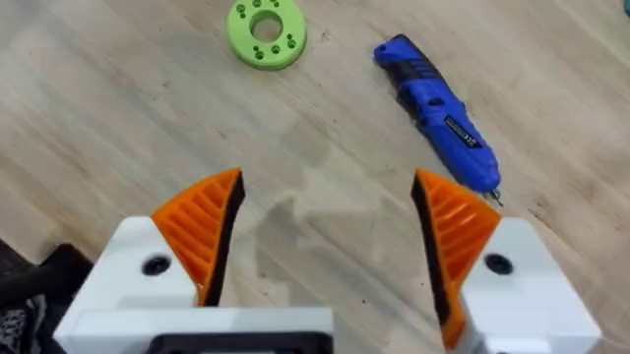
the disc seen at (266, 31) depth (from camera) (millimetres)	420
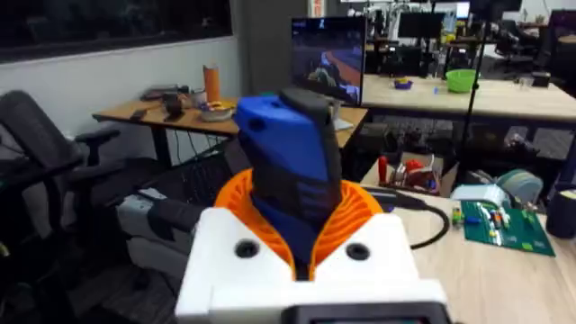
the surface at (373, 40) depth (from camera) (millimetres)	3664
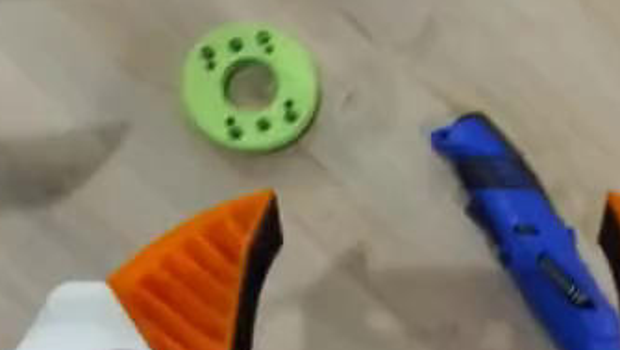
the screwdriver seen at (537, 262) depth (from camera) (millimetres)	423
